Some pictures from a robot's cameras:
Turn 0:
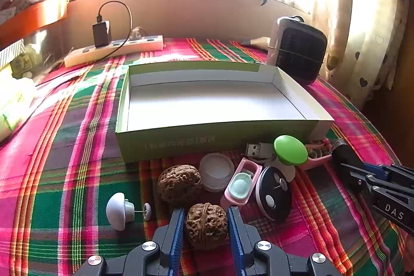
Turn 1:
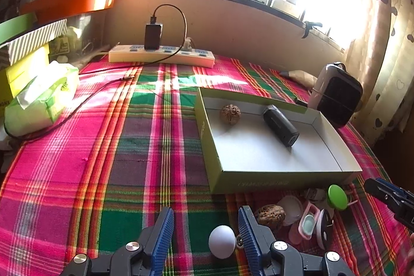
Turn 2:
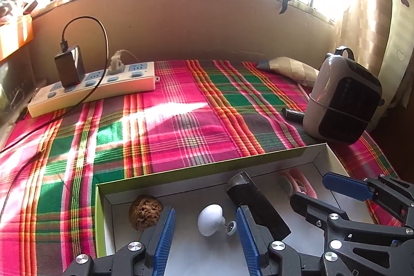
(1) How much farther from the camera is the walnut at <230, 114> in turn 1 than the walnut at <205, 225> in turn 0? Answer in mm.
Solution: 125
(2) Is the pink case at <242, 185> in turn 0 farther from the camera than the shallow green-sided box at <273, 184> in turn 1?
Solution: no
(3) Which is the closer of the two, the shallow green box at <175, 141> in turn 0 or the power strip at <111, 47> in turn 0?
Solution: shallow green box
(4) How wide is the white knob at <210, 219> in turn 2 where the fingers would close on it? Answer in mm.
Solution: 23
